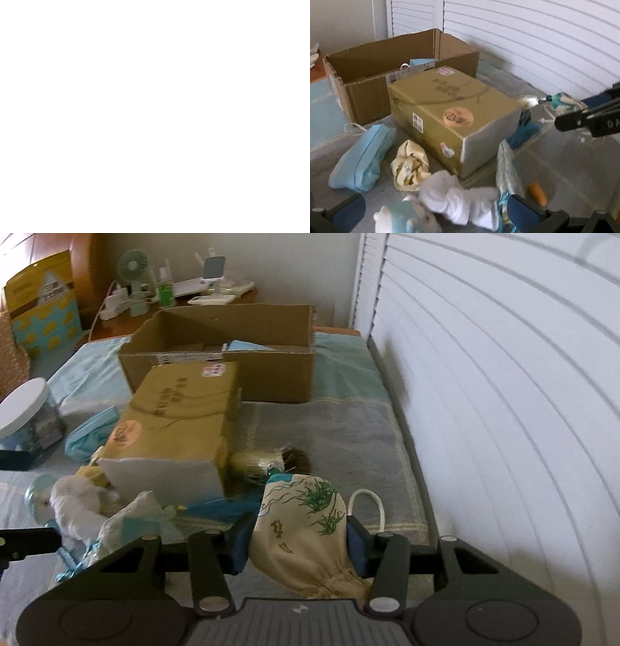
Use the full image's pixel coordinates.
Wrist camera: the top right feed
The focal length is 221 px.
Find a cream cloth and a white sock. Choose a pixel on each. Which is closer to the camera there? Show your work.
Cream cloth: pixel (410, 166), depth ≈ 21.2 cm
White sock: pixel (457, 202), depth ≈ 16.4 cm
Compare the depths: 16.4 < 21.2
Answer: white sock
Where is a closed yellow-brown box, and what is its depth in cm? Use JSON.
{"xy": [453, 111], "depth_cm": 21.5}
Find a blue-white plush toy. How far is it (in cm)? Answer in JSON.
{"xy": [403, 229], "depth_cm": 14.6}
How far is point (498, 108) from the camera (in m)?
0.22
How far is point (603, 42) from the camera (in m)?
0.24
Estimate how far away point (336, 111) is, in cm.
32.5
